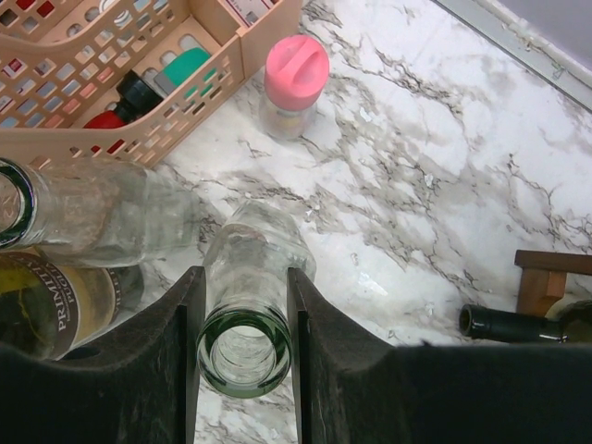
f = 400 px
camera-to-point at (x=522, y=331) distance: 0.352 meters
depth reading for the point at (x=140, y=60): 0.365 meters
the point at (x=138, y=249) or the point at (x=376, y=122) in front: the point at (x=138, y=249)
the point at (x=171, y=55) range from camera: 0.372 meters
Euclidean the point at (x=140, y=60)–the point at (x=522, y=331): 0.416 meters
